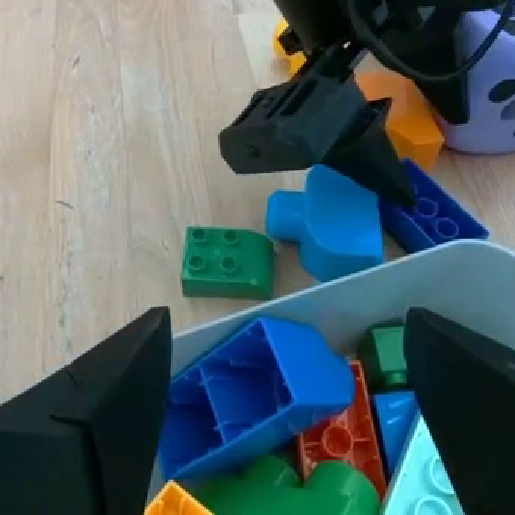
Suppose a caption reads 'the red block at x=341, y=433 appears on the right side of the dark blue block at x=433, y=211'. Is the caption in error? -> yes
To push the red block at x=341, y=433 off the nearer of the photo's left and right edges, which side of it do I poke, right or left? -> left
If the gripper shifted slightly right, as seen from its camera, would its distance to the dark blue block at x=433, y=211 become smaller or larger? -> smaller
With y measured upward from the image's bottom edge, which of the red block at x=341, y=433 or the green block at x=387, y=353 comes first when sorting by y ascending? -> the red block
